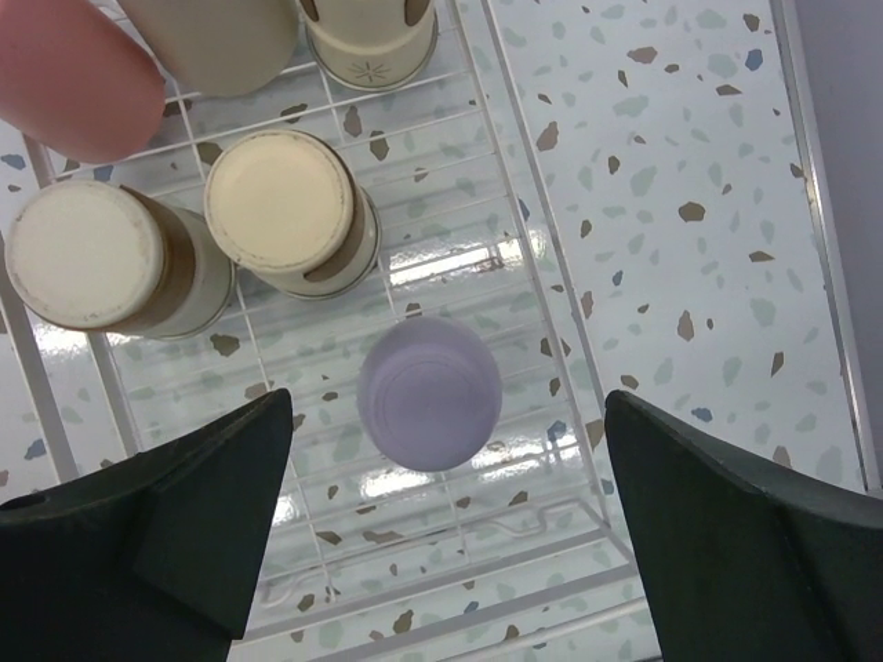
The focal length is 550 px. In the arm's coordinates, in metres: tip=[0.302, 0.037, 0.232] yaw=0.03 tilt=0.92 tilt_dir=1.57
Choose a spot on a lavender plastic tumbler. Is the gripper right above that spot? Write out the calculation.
Lavender plastic tumbler: at (431, 385)
Going straight down, the gripper lands at: (442, 392)
Offset right in the picture ≈ -0.005 m
Offset up in the picture ≈ 0.003 m
Picture right, in the arm's axes = (cos(yaw), sin(yaw)) = (cos(0.03), sin(0.03)) = (1.000, 0.030)
Picture up, in the arm's axes = (-sin(yaw), cos(yaw)) = (-0.030, 1.000)
Move = offset right × picture right + offset up × picture up = -0.005 × (1.000, 0.030) + 0.003 × (-0.030, 1.000) = (-0.005, 0.003) m
New position = tip + move = (0.302, 0.037) + (-0.005, 0.003) = (0.297, 0.040) m
Length of the move = √((-0.005)² + 0.003²) = 0.006 m
Lined up (within 0.02 m)? 0.006 < 0.02, so yes
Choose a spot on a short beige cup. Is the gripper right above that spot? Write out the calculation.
Short beige cup: at (290, 214)
Going straight down, the gripper lands at: (442, 392)
Offset right in the picture ≈ -0.066 m
Offset up in the picture ≈ 0.076 m
Picture right, in the arm's axes = (cos(yaw), sin(yaw)) = (cos(0.03), sin(0.03)) = (1.000, 0.030)
Picture up, in the arm's axes = (-sin(yaw), cos(yaw)) = (-0.030, 1.000)
Move = offset right × picture right + offset up × picture up = -0.066 × (1.000, 0.030) + 0.076 × (-0.030, 1.000) = (-0.068, 0.074) m
New position = tip + move = (0.302, 0.037) + (-0.068, 0.074) = (0.234, 0.111) m
Length of the move = √((-0.068)² + 0.074²) = 0.100 m
Lined up (within 0.02 m)? 0.100 ≥ 0.02, so no
